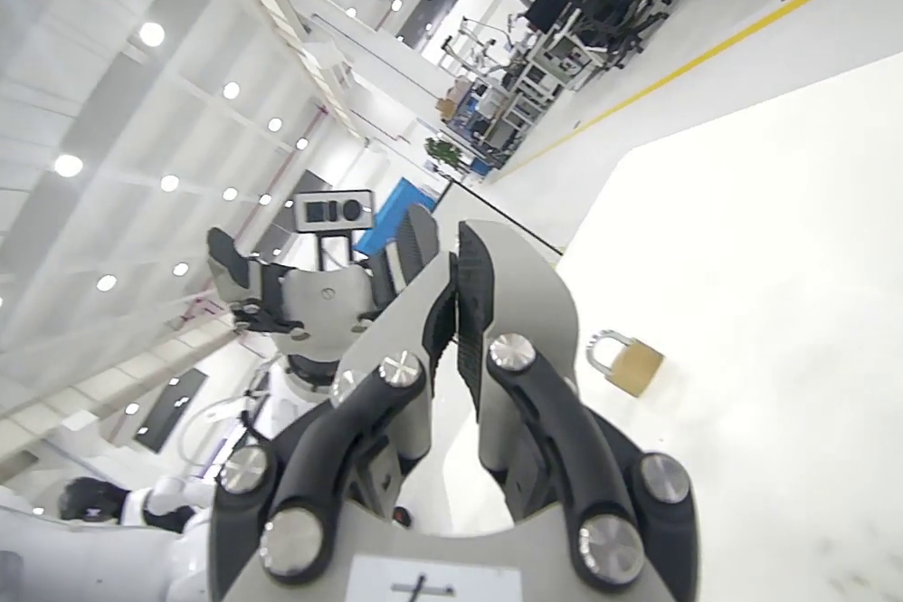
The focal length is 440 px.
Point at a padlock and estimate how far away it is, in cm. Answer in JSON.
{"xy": [626, 364], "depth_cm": 36.8}
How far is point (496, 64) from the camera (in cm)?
628.7
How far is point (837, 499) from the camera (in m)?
0.195
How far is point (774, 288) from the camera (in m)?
0.305
